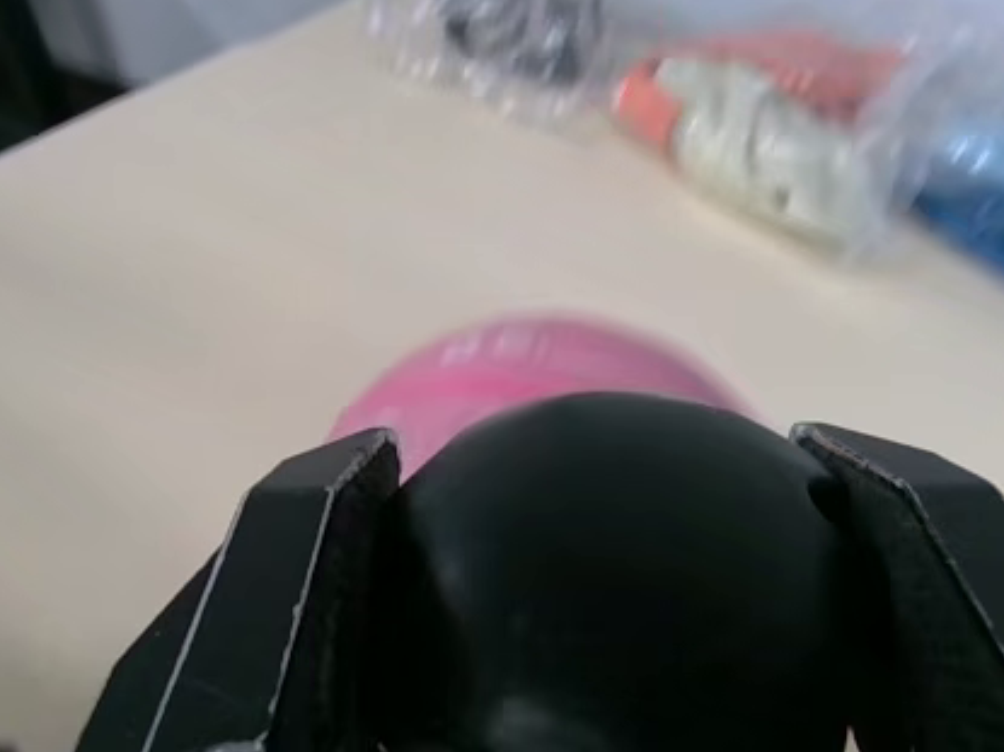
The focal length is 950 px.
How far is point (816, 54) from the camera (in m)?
0.660
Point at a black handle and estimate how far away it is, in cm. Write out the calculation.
Position in the image: (613, 622)
Edges: (393, 614), (858, 652)
Span in pixels = sqrt((858 - 393)**2 + (652 - 614)**2) = 467 px
Physical span ~ 3.7 cm
Distance = focal length * physical span / span in pixels = 950 * 3.7 / 467 = 7.5 cm
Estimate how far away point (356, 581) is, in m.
0.079
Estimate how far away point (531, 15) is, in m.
0.709
